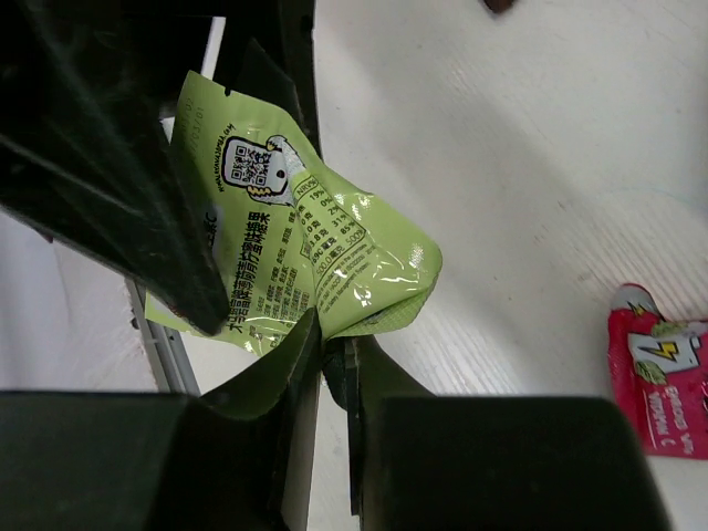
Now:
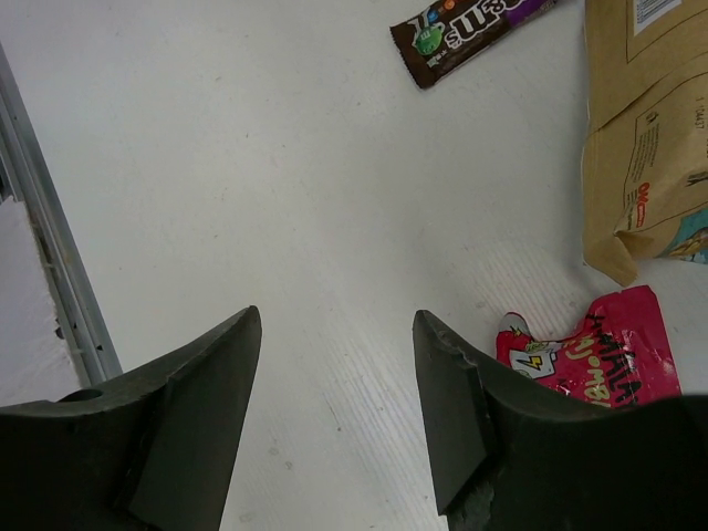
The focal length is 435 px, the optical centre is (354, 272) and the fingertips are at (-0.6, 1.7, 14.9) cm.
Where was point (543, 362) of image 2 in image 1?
[680, 350]
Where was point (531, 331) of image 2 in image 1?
[660, 308]
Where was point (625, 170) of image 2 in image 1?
out of view
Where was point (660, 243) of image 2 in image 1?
out of view
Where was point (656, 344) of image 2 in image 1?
out of view
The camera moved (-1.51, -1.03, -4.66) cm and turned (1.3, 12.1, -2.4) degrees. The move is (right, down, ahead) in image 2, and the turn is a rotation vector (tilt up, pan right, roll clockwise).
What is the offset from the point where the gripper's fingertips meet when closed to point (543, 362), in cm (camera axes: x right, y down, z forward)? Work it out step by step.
Same point in image 1: (680, 350)
Lens distortion: small
With the camera's turn undone = (680, 350) rotated by (-1.3, -12.1, 2.4) degrees = (552, 361)
Shift in x = 552 - 543 = 9 px, too small to triangulate
Depth ≈ 25.9 cm
Right of the camera ≈ 11.4 cm
Down from the camera ≈ 5.4 cm
Offset = (right, down, depth) - fingertips = (11.4, 5.4, 25.9) - (-0.6, 1.7, 14.9) = (12.0, 3.7, 11.0) cm
Would closing now pinch that exact spot? no
